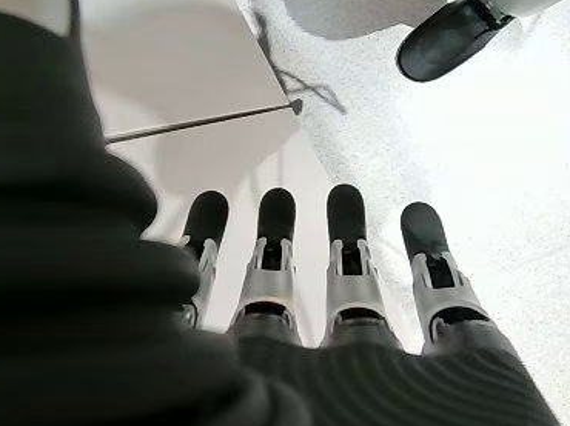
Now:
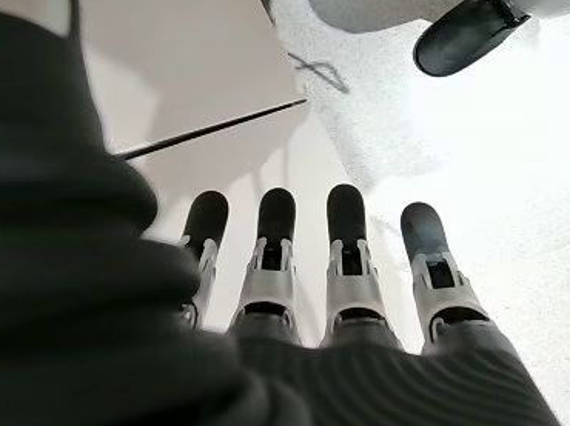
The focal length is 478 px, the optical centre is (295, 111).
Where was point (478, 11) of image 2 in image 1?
[459, 14]
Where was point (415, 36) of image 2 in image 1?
[397, 41]
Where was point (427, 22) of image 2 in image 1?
[409, 27]
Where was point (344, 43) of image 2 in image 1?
[326, 50]
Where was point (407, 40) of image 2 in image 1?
[389, 46]
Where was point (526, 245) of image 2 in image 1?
[515, 252]
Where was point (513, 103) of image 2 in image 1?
[498, 107]
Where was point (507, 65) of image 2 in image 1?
[491, 69]
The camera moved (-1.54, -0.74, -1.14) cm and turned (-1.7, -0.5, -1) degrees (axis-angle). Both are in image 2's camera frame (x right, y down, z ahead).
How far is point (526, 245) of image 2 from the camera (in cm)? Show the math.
In image 1: (515, 252)
Lens distortion: too large to triangulate
Depth ≈ 56.4 cm
